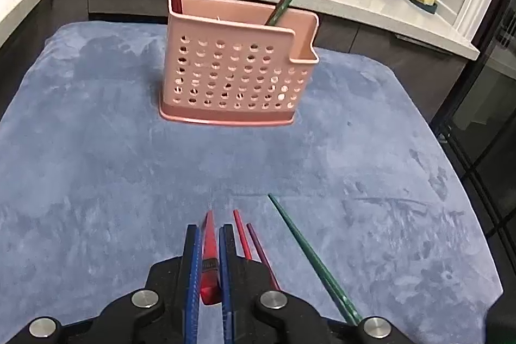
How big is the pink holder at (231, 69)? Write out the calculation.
True size ≈ 15.9 cm
Edges: (235, 125), (247, 1)
Size in the image = √((247 − 235)² + (125 − 1)²) = 125 px
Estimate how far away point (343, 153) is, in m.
0.436
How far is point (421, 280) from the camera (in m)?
0.312
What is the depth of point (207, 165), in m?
0.385
